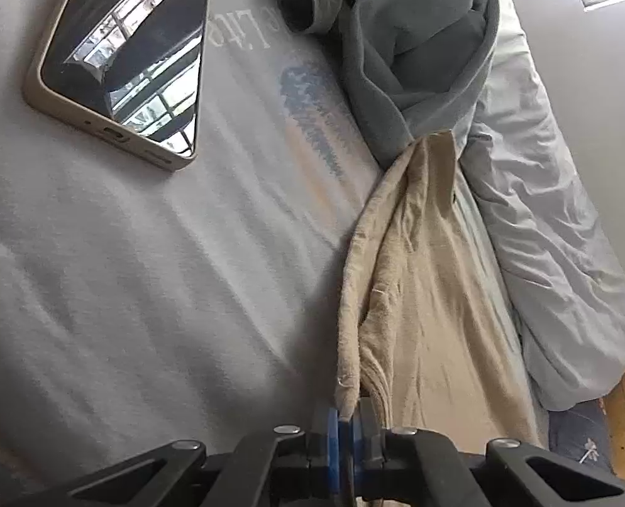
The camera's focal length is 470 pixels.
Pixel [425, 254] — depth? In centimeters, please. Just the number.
38.8
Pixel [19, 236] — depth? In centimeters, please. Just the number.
12.1
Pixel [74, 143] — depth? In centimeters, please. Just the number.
14.4
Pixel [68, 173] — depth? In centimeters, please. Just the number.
14.0
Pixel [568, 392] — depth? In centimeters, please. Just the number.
84.8
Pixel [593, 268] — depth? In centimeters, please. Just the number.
102.2
